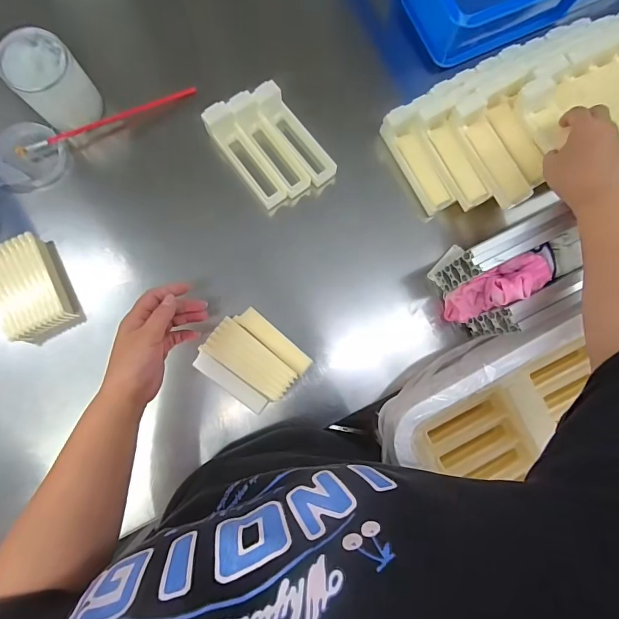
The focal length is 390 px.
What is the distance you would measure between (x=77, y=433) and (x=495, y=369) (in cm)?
39.4

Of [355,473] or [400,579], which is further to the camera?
[355,473]

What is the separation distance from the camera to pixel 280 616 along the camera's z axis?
0.209 m

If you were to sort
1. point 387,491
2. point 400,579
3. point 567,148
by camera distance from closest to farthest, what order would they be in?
point 400,579 → point 387,491 → point 567,148

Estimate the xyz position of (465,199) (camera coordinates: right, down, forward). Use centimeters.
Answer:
(20.9, -14.7, 51.7)

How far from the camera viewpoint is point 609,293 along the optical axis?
12.63 inches

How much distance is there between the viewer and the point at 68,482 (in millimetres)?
336

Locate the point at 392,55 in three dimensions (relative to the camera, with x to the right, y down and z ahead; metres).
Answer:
(0.143, -0.436, 0.668)

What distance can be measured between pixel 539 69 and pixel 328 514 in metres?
0.544

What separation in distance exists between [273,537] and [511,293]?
32.9 centimetres

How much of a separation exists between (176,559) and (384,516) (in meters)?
0.132

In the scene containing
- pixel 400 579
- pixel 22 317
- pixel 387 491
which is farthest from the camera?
pixel 22 317

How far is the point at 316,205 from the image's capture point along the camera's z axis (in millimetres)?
1064

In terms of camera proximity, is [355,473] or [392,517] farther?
[355,473]

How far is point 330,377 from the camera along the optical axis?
1086mm

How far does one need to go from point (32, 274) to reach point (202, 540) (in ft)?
1.413

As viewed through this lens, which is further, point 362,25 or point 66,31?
point 66,31

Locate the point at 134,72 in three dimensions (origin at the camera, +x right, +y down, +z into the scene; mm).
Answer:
(-870, -1185, 1982)

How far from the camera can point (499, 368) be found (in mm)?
384

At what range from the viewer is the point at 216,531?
0.258 m

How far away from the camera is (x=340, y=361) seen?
3.591 feet

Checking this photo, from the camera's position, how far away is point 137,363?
0.371 m

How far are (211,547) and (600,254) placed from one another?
38.2cm
